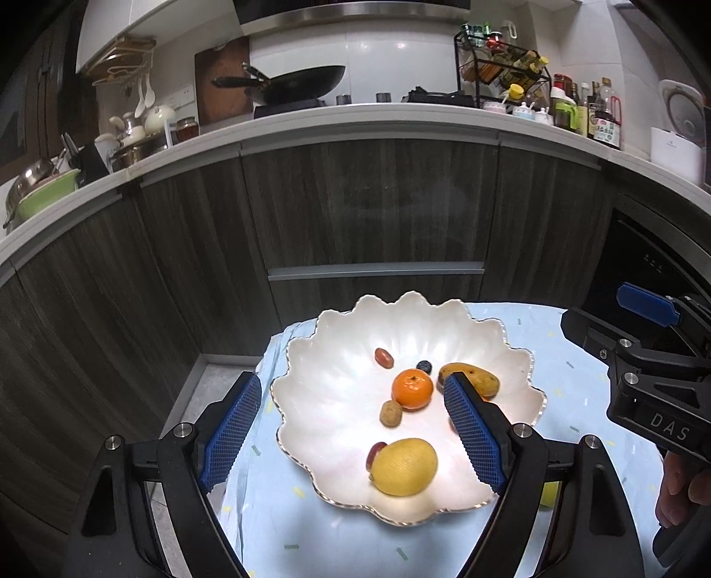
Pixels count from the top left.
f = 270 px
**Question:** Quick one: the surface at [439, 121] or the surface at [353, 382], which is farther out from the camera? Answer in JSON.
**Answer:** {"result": "surface at [439, 121]"}

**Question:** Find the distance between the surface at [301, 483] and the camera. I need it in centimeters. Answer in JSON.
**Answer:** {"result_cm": 23.0}

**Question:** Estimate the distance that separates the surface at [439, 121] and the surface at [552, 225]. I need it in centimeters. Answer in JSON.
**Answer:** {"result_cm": 41.7}

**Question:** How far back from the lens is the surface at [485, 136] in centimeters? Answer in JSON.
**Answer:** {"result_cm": 46.6}

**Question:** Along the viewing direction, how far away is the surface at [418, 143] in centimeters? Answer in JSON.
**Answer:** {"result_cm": 49.7}

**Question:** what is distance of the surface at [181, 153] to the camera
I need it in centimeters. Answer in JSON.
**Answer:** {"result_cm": 48.6}

